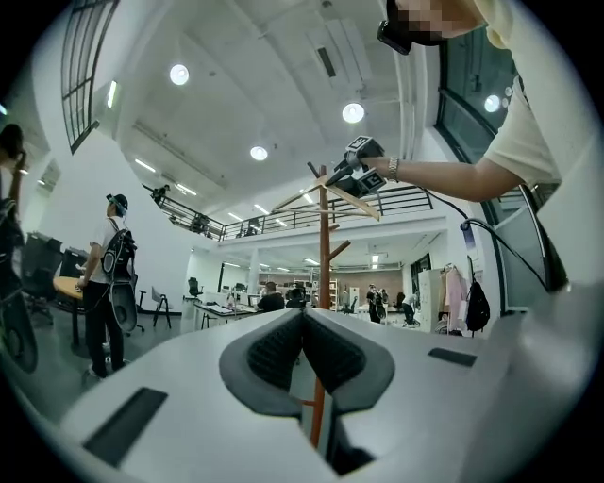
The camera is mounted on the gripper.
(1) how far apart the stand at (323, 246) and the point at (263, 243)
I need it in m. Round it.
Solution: 4.6 metres
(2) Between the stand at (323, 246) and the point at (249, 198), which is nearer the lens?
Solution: the stand at (323, 246)
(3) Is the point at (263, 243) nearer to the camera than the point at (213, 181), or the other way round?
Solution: the point at (263, 243)
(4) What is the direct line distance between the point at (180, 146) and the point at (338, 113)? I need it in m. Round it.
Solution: 6.1 metres
